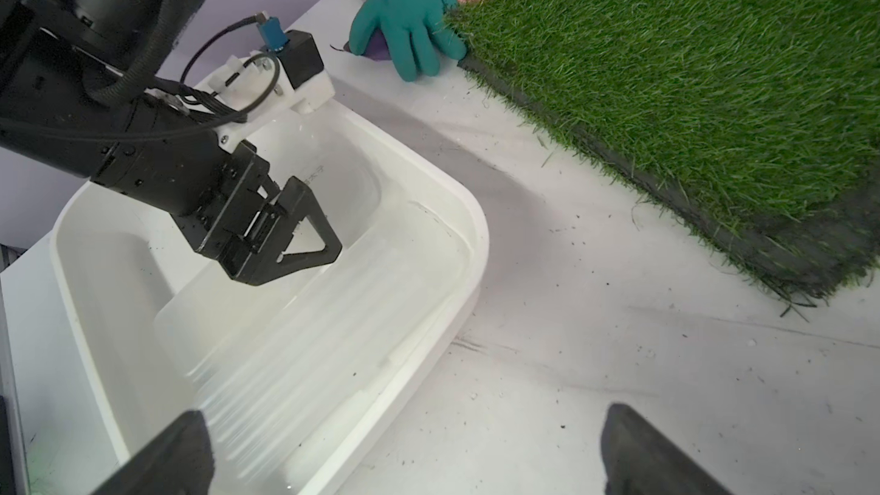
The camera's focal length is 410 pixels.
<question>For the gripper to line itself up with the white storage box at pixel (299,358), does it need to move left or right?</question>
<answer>left</answer>
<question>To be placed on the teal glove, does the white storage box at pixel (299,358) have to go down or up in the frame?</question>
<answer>up</answer>
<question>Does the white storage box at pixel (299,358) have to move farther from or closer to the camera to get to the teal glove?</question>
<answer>farther</answer>
